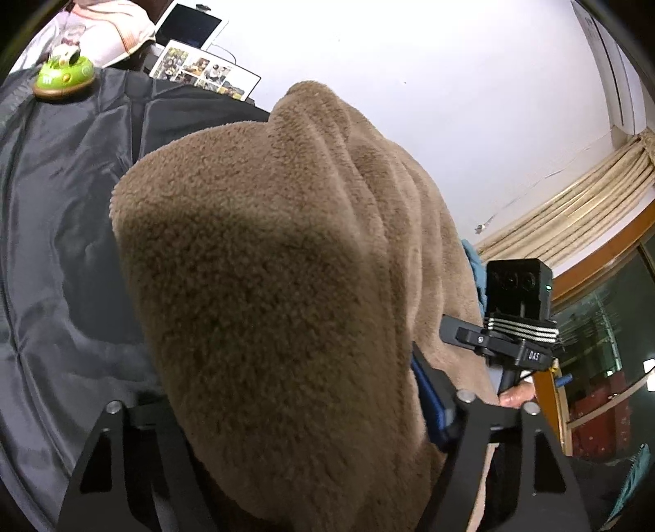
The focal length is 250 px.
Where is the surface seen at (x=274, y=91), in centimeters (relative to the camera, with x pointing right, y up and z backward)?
(-18.1, 70.3, -74.0)

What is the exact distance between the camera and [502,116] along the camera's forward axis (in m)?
0.76

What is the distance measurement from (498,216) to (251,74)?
141.4cm

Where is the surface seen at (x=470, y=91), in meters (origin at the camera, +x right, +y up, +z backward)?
(0.629, 0.798, -0.698)

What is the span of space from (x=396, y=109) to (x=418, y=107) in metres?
0.10

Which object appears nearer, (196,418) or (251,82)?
(196,418)

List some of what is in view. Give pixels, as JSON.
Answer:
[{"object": "brown fleece", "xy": [265, 254]}, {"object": "dark bedspread", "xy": [62, 204]}]

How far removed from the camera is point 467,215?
1.30 meters

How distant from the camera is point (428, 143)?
37.41 inches

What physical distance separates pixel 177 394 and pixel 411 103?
112.3cm

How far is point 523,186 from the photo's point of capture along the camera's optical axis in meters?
1.08

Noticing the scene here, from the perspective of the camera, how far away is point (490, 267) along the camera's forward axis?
238mm

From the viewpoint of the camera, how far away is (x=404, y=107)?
808 millimetres

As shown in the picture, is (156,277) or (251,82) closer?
(156,277)

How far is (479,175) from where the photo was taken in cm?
106.8

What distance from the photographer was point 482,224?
1.34 m

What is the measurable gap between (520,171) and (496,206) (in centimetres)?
28.9
